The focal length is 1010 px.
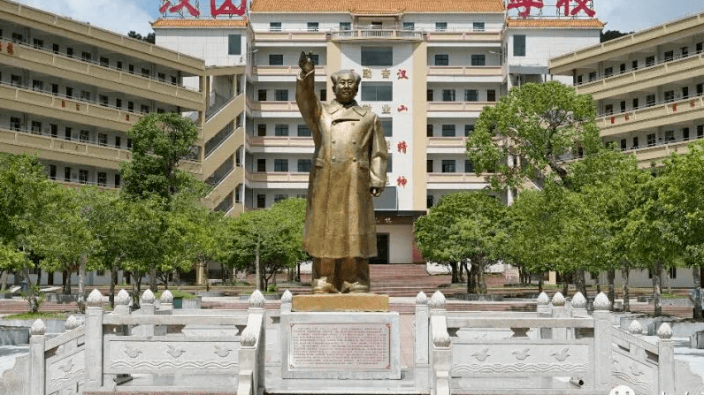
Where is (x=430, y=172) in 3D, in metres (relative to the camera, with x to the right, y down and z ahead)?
(5.92, -1.88, 76.19)

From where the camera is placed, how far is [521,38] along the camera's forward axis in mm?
73832

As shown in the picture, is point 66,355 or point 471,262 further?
point 471,262

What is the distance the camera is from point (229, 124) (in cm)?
7300

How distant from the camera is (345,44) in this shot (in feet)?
247

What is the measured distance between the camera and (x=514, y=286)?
6297 cm

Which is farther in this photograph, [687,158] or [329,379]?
[687,158]

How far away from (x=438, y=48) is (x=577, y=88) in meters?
12.7

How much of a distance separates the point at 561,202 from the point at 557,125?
345 inches

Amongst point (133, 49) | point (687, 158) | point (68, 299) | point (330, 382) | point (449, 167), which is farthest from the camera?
point (449, 167)

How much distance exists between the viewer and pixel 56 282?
6177cm

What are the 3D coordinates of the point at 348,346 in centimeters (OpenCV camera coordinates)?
(-5, 194, 1313)

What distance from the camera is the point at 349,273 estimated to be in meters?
13.9

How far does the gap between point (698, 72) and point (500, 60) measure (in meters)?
20.6

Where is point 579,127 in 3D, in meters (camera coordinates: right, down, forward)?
(12.24, -3.76, 54.14)

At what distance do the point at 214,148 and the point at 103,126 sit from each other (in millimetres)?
10576

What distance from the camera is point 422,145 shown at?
7490cm

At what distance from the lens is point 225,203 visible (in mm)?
72053

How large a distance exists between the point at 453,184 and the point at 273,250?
26131mm

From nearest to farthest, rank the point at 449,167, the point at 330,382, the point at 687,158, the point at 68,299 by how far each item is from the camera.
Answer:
the point at 330,382, the point at 687,158, the point at 68,299, the point at 449,167

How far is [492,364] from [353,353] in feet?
5.89

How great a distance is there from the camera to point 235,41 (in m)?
74.1
